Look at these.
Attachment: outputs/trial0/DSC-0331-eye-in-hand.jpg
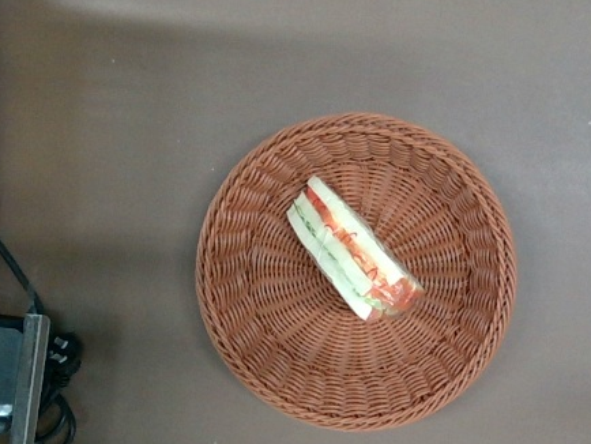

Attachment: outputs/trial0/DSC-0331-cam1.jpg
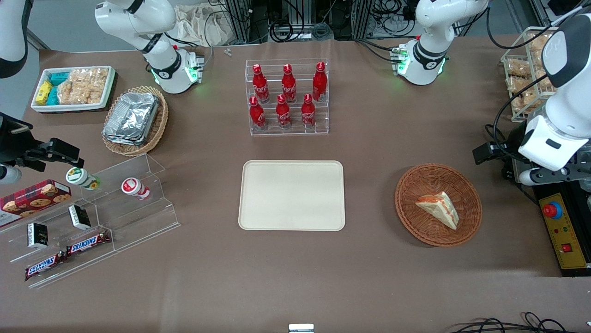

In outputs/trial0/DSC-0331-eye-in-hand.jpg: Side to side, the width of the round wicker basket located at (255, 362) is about two hundred ninety-three millimetres.
